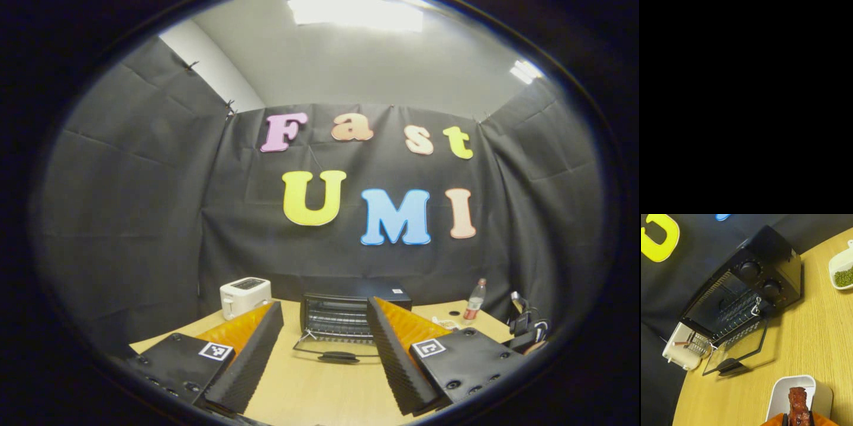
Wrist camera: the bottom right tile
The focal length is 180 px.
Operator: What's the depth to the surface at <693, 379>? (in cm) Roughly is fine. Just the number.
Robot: 68
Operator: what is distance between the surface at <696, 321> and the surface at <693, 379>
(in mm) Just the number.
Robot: 319
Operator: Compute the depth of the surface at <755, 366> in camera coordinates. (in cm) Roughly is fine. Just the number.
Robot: 35
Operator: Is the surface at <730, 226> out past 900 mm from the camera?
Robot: No.
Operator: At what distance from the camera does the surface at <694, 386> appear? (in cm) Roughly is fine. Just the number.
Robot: 63
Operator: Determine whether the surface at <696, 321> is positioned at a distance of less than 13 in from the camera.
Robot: No.
